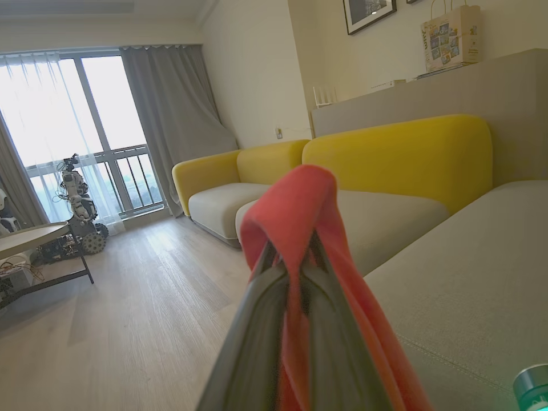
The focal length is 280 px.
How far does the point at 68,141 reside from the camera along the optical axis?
3.18 metres

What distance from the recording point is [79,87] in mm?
3213

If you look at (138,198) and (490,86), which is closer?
(490,86)

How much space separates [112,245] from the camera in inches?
117.43

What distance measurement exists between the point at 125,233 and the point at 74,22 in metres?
2.33

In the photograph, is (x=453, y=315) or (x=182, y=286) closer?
(x=453, y=315)

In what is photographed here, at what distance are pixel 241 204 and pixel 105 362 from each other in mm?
1075

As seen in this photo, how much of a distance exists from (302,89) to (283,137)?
539 mm

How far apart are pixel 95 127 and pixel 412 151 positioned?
3.48m

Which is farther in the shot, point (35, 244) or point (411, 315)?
point (35, 244)

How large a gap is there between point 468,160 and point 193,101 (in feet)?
10.76

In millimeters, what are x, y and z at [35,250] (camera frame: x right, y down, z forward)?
(-2271, 426, 2807)

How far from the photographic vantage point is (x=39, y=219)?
9.490 ft

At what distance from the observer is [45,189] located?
10.099 ft

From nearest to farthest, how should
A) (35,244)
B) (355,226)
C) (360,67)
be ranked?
(355,226)
(35,244)
(360,67)

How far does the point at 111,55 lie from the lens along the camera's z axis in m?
3.35

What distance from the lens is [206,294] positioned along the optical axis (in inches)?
61.09

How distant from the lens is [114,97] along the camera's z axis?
3406 millimetres

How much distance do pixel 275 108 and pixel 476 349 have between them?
8.292ft

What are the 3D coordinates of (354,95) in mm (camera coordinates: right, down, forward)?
(634, -878, 2140)

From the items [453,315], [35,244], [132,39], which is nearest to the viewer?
[453,315]

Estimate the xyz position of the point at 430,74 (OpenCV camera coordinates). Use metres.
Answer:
(0.834, -0.705, 1.389)

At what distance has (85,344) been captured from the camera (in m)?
1.36
